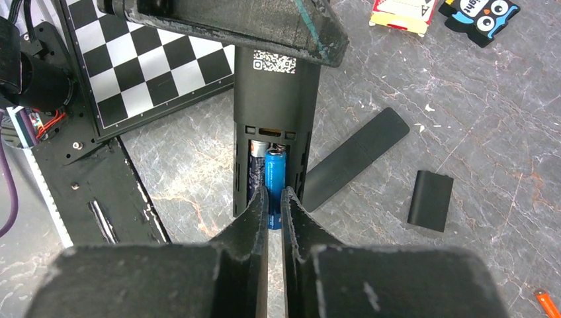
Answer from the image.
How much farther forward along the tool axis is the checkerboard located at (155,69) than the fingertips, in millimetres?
229mm
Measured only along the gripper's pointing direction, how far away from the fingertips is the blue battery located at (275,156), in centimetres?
0.5cm
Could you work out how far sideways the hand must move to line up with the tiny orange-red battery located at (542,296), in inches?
10.8in to the right
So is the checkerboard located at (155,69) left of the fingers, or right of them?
Left
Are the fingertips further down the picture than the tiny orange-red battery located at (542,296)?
No
